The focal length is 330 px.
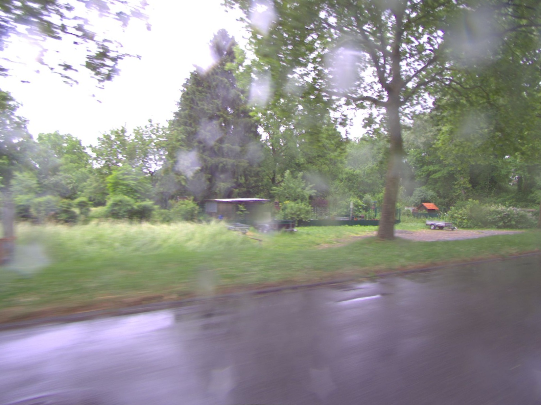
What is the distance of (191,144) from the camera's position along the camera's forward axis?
36881 mm

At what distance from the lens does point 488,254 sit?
986cm

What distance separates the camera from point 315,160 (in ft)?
147

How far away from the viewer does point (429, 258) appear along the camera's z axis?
8.54m

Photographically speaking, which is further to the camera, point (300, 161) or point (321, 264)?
point (300, 161)

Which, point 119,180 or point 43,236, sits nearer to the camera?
point 43,236

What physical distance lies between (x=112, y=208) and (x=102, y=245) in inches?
431

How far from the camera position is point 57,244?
1331 centimetres

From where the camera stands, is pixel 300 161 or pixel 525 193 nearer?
pixel 300 161

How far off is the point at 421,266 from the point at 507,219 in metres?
34.3

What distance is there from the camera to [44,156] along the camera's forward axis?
2155 inches

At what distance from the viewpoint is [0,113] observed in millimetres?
41124

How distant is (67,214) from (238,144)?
63.0 feet

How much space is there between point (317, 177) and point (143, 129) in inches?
1102

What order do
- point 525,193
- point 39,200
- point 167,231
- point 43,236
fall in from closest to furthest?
point 43,236 < point 167,231 < point 39,200 < point 525,193

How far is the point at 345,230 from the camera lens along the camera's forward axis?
2597 cm

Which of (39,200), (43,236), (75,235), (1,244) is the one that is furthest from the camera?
(39,200)

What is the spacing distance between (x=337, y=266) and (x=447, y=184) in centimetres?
6694

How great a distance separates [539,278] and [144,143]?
3179 cm

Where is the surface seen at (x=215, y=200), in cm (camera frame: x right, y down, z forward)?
(-565, -20, 3380)

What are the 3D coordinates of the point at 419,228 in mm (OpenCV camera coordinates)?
(13459, 2283, 30693)

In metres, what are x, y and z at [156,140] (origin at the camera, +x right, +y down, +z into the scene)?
(-11.49, -5.99, 33.01)

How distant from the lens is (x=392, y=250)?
8.66 m
